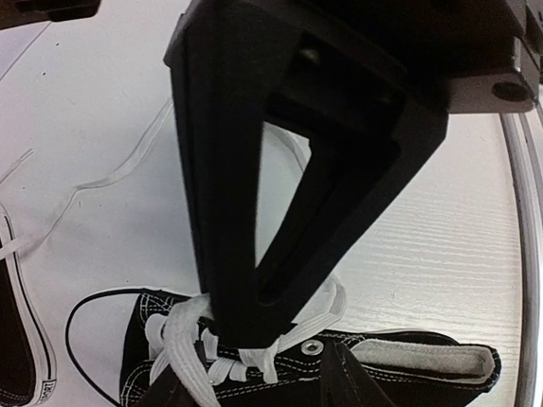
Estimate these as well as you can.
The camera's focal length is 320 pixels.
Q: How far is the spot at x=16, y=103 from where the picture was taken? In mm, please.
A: approx. 337 millimetres
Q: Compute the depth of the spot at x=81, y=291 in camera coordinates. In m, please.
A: approx. 0.216 metres
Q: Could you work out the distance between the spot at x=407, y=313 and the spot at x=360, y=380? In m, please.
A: approx. 0.145 metres
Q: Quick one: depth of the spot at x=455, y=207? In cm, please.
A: approx. 22.5 centimetres
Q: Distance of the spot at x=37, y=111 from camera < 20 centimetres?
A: no
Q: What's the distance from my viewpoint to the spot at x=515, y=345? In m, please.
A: approx. 0.172 metres
